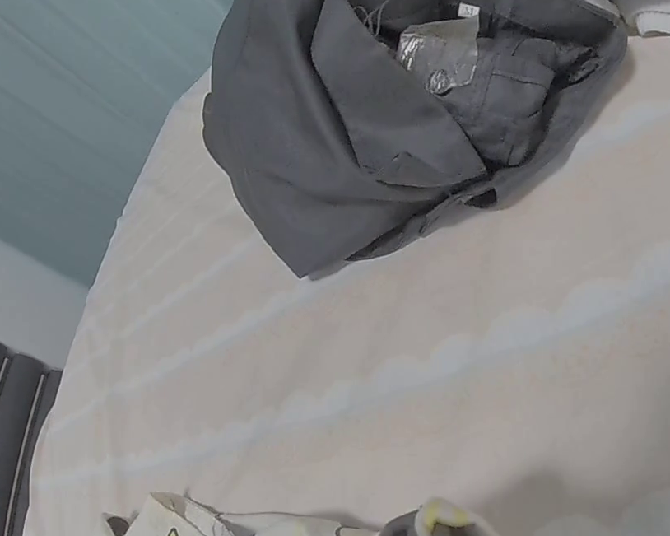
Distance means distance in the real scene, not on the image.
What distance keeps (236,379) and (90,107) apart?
163.5 centimetres

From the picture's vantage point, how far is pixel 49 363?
1826mm

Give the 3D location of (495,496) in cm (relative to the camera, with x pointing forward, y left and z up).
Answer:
(12.1, -5.1, -7.5)

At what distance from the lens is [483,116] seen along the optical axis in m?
0.17

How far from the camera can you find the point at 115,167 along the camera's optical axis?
1.68 metres

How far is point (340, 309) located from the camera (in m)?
0.22

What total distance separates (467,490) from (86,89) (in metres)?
1.77

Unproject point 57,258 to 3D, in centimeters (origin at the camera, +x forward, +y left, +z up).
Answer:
(200.0, 140.5, 6.3)

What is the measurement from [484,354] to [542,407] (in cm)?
3.2

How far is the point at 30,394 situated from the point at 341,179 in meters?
2.09

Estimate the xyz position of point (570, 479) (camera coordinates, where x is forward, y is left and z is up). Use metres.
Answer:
(0.107, -0.070, -0.065)

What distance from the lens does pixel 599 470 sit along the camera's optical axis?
0.337 feet

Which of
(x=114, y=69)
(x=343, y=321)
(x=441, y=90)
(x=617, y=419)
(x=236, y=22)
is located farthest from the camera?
(x=114, y=69)

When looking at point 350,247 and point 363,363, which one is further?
point 350,247

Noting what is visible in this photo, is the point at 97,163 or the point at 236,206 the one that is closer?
the point at 236,206

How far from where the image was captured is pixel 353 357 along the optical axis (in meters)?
0.20

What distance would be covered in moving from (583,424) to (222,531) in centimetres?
16.6

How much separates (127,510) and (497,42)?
377mm

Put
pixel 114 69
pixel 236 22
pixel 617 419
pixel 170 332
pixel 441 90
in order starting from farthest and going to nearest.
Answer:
pixel 114 69 → pixel 170 332 → pixel 236 22 → pixel 441 90 → pixel 617 419

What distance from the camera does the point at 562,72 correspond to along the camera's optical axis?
6.88 inches

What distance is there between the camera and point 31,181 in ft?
5.47

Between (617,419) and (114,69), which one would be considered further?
(114,69)

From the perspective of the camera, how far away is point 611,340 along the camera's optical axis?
120 mm
